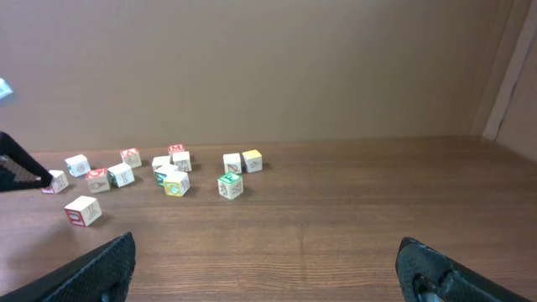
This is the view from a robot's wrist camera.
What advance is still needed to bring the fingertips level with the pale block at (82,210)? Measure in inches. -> 9.3
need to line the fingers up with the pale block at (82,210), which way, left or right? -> left
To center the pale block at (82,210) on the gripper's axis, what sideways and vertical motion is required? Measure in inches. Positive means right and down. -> [-10.2, 6.4]
